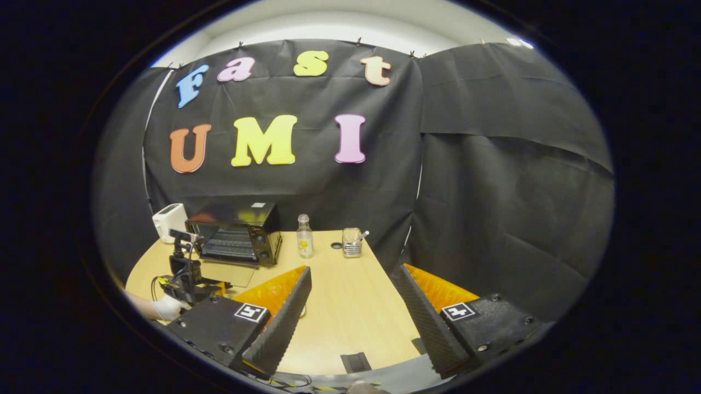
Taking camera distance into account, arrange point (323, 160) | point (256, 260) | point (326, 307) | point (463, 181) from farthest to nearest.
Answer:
point (323, 160), point (463, 181), point (256, 260), point (326, 307)

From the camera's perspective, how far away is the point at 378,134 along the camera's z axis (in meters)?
0.916

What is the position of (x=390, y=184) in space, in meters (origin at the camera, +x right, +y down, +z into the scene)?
(0.231, -0.118, 1.005)

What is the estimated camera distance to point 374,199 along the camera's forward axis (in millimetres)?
1011

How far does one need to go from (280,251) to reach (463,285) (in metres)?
0.882

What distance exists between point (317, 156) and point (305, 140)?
11.7 centimetres

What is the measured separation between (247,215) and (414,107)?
43.42 inches

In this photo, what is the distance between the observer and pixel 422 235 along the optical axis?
1009 millimetres

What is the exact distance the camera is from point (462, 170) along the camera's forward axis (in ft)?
2.315

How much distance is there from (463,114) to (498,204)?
51.5cm

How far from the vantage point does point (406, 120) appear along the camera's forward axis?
35.92 inches

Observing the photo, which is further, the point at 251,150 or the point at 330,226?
the point at 330,226

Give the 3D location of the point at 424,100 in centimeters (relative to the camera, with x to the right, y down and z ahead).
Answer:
(46.5, -73.0, 87.8)

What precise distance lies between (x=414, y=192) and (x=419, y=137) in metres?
0.396

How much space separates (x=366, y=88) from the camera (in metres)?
0.824

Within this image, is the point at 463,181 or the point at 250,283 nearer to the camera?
the point at 250,283

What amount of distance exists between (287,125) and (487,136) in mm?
964

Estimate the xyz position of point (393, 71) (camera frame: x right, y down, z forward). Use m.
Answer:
(0.271, -0.947, 0.808)

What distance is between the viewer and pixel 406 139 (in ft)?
3.108

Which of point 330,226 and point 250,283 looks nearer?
point 250,283

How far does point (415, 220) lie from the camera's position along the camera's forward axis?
1082mm

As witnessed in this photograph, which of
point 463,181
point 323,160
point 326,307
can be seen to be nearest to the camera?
point 326,307

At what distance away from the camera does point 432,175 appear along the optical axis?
91.2cm
